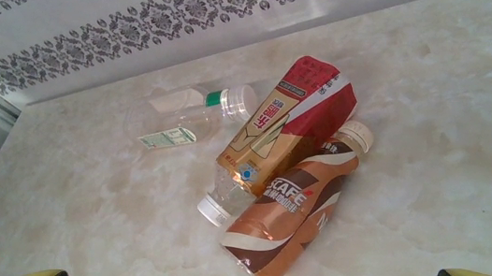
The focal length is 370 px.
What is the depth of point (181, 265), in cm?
37.3
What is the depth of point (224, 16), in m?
0.503
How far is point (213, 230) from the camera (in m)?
0.379
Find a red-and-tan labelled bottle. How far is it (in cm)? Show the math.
Position in the image: (267, 239)
Edge pixels: (282, 175), (328, 218)
Size in pixels = √((328 − 282)² + (218 − 175)²) = 63 px
True size ≈ 5.1 cm
Depth = focal length × true size ÷ size in pixels = 370 × 5.1 ÷ 63 = 30.0 cm
